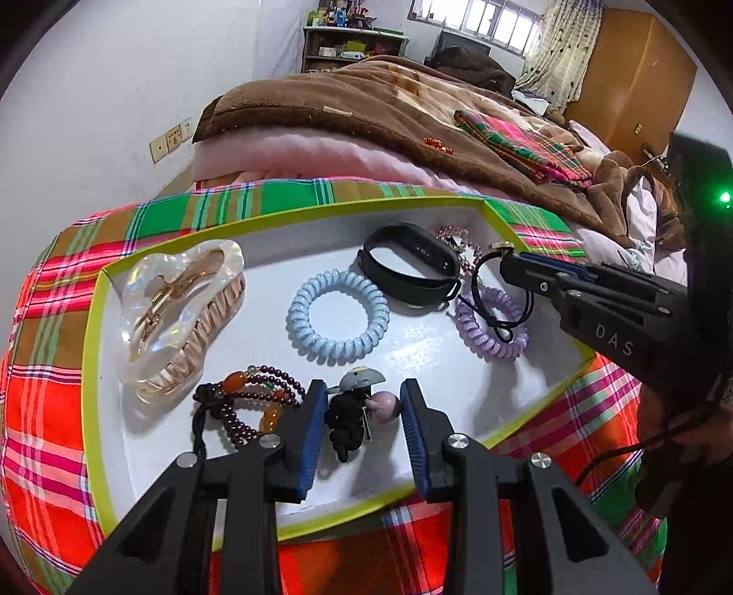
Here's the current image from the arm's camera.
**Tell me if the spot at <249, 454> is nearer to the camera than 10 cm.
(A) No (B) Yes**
B

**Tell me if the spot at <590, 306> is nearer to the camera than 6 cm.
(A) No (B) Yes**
A

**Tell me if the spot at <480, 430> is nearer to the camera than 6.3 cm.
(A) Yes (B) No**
B

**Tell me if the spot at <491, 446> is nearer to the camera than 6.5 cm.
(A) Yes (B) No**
B

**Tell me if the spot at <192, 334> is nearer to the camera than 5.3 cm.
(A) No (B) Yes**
A

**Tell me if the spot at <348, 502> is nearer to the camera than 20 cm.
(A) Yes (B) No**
A

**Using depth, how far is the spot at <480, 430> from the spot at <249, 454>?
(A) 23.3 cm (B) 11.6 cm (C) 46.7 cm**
B

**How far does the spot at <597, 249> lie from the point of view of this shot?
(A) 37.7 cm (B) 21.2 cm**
A

